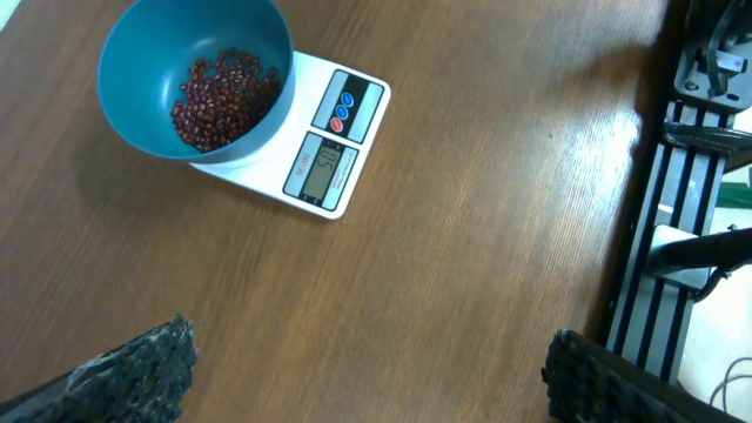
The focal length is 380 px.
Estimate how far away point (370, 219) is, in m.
0.381
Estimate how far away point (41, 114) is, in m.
0.434
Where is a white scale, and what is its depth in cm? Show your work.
Position in the image: (303, 169)
Edge pixels: (266, 194), (319, 59)
Size in the image = sqrt((319 - 266)**2 + (194 - 59)**2) = 145 px
Real size ~ 15.2 cm
Depth = focal length * real size / size in the image = 380 * 15.2 / 145 = 39.8 cm
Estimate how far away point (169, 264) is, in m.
0.385
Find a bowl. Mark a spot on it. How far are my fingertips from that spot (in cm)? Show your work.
Where the fingertips would meet: at (373, 347), depth ~ 9.5 cm
Bowl: at (170, 33), depth ~ 36.0 cm
Forward = object depth - fingertip depth = 36.0 - 9.5 = 26.5 cm
Right of the fingertips ~ -19.5 cm
Down from the fingertips ~ -20.4 cm
Total distance = sqrt(forward**2 + right**2 + down**2) = sqrt(26.5**2 + (-19.5)**2 + (-20.4)**2) = 38.7 cm
